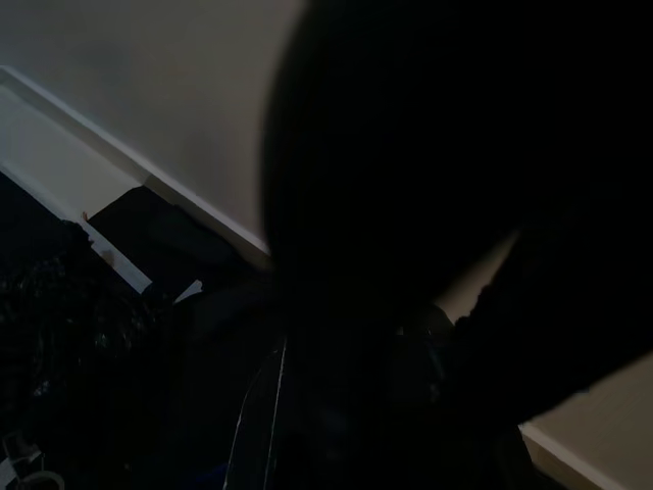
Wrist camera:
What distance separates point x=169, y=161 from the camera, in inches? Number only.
30.3
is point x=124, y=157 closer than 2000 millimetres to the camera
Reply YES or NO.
YES
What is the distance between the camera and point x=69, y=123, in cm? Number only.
93.8
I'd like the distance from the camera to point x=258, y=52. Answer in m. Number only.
0.434
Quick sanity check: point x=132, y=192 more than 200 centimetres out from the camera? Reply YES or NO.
NO
